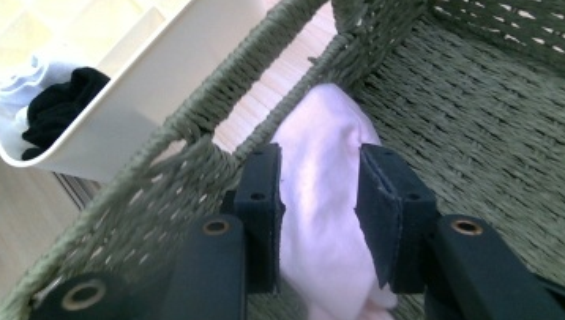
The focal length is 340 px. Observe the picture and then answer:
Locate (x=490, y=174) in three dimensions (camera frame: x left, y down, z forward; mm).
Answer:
(-117, 8, 189)

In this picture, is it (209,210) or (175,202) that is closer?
(175,202)

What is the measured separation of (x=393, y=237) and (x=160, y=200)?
0.097 metres

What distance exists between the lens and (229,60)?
121 millimetres

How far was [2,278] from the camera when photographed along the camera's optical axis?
0.266 metres

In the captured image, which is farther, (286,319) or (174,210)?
(286,319)

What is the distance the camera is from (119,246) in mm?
137

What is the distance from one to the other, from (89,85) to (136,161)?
0.355 feet

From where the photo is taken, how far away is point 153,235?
15.0 centimetres

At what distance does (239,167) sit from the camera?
0.551 ft

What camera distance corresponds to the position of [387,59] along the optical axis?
0.226 meters

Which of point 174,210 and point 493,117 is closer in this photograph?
point 174,210

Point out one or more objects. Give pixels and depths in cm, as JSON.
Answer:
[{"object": "pink cloth", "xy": [327, 199], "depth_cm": 15.1}, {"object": "basket", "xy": [507, 81], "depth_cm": 20.1}]

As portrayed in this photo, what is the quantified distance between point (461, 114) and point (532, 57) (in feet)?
0.182

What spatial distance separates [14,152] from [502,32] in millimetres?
301

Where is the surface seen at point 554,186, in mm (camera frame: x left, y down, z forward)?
(-145, 14, 178)

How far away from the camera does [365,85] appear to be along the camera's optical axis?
226 mm

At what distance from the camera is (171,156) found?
0.128 metres
